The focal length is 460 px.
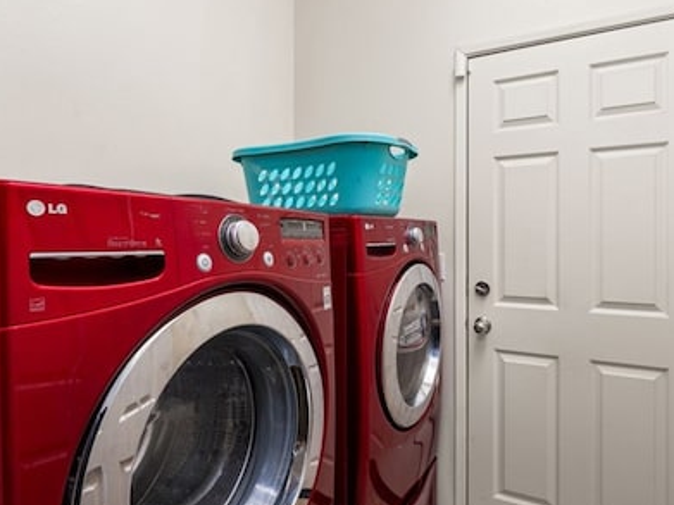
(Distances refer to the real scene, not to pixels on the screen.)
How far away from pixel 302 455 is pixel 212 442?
0.20 metres

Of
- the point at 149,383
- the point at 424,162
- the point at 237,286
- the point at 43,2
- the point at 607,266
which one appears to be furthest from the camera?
the point at 424,162

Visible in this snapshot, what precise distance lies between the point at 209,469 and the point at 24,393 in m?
0.53

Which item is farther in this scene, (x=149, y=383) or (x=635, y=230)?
(x=635, y=230)

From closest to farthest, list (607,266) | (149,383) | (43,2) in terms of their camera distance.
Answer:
(149,383)
(43,2)
(607,266)

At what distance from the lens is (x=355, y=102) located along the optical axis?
2.05 meters

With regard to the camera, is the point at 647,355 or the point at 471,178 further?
the point at 471,178

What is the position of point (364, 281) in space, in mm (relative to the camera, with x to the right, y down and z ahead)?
(79, 76, 1224)

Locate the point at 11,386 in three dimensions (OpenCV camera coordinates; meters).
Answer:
(-0.38, 0.16, 0.57)

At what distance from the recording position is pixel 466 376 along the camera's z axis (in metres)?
1.81

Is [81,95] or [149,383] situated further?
[81,95]

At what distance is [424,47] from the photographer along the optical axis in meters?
1.89

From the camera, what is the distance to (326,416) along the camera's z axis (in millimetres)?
1045

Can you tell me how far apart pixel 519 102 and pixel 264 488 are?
1.52 metres

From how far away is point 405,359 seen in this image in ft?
5.06

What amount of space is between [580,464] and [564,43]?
1.52 meters

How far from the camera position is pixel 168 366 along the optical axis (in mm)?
710

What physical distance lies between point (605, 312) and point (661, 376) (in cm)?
26

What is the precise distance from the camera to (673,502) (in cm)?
149

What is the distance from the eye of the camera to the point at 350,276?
47.6 inches

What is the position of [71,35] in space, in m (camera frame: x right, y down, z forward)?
(-0.75, -0.62, 1.35)

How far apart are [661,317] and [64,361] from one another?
66.0 inches

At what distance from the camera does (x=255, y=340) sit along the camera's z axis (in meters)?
0.93
